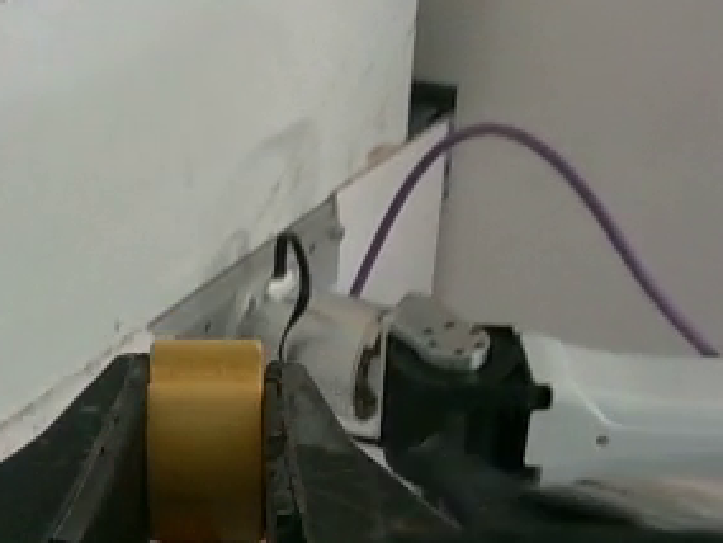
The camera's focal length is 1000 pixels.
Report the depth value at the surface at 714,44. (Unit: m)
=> 0.668 meters
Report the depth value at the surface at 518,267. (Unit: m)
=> 0.794 meters
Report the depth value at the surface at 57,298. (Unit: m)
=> 0.392 meters
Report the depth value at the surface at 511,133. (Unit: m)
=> 0.746 meters
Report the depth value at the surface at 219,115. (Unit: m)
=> 0.476 meters
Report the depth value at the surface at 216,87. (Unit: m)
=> 0.468 meters
